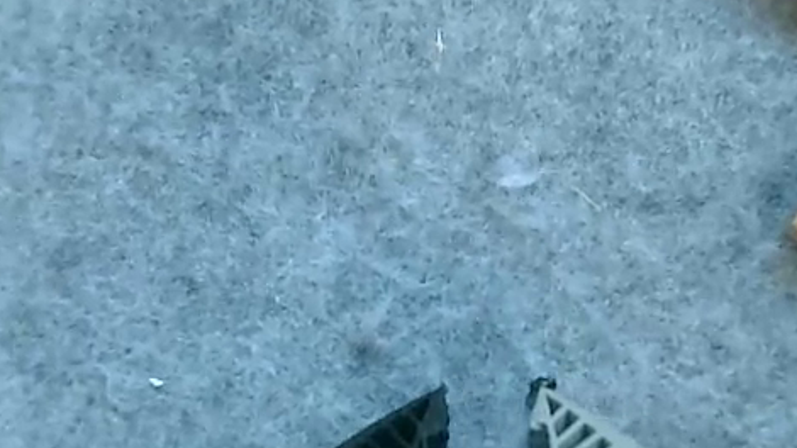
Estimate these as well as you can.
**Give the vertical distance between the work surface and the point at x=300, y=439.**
0.0 inches

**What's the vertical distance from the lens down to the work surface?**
5.4 inches

